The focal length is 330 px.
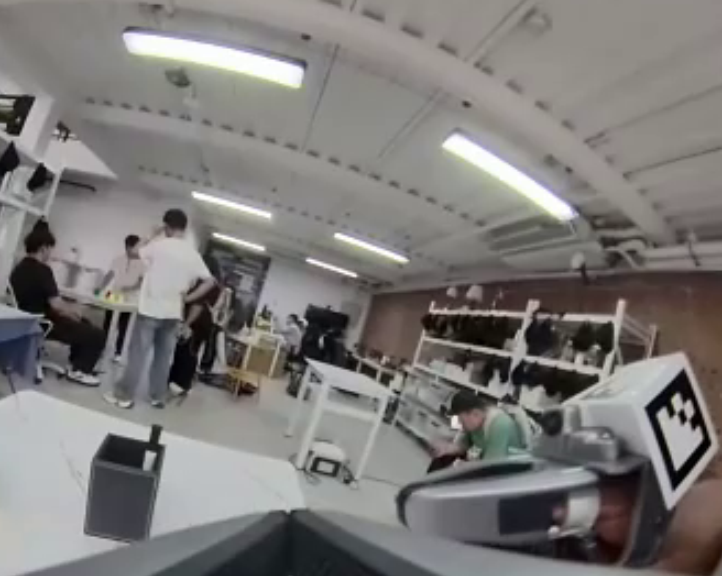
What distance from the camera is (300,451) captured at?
2.29m

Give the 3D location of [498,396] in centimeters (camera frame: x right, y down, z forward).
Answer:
(146.0, 107.1, 333.2)

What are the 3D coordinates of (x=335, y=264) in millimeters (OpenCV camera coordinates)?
(-369, -351, 5045)

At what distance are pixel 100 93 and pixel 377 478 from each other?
475.7cm

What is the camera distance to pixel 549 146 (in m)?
2.23

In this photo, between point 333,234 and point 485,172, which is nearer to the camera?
point 485,172

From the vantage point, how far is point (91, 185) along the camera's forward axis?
3.95m

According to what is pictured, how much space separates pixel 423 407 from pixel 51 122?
5.62 m

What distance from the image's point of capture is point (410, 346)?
5275 millimetres

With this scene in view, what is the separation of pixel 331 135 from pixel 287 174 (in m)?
1.09

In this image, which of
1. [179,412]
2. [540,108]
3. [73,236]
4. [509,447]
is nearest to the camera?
[509,447]

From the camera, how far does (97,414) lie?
0.57 metres

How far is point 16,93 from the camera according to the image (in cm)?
394.8

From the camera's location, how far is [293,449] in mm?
2637

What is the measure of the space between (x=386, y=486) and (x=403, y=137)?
9.871ft

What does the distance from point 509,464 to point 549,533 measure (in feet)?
0.19

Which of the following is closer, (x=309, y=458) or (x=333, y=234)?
(x=309, y=458)

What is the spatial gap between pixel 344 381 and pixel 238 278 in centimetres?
284.0

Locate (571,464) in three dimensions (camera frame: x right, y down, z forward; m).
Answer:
(0.140, 0.104, 0.186)

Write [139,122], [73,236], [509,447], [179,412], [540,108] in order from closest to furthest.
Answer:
1. [509,447]
2. [540,108]
3. [179,412]
4. [139,122]
5. [73,236]

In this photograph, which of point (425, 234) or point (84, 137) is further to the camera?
point (425, 234)

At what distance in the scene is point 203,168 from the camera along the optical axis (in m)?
4.18

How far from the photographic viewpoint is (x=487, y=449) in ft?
6.25
